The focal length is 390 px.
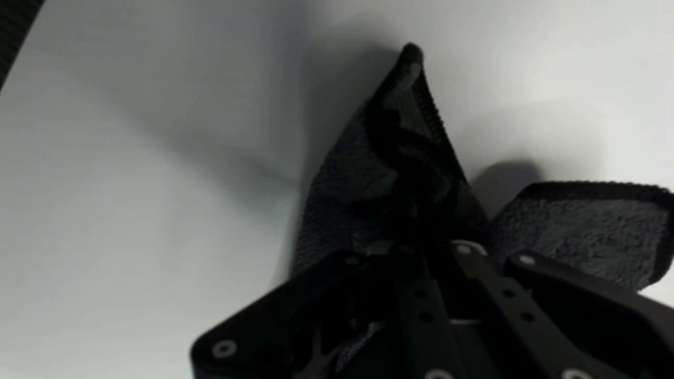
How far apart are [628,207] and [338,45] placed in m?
0.129

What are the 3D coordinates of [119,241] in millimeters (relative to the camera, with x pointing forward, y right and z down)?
(176, -100, 23)

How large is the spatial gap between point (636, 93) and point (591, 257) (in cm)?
7.3

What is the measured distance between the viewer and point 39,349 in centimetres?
19.0

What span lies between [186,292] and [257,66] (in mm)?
110

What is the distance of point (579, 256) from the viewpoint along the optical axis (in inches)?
6.11

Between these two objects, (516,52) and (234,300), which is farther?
(234,300)

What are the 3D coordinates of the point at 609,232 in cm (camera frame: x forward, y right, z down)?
(15.1, 10.6, 1.6)

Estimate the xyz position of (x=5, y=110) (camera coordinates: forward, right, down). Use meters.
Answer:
(0.157, -0.136, -0.033)

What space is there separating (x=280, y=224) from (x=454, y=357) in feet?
0.375

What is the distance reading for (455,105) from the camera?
163 mm

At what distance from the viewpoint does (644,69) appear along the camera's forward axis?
161 mm

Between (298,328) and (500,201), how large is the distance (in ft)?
0.395

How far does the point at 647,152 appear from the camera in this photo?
17.2 centimetres

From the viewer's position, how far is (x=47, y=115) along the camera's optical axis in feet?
0.520

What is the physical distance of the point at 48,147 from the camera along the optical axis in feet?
0.533

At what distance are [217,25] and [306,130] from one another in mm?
53

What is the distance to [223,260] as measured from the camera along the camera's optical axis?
0.180m

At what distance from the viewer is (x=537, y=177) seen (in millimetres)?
174
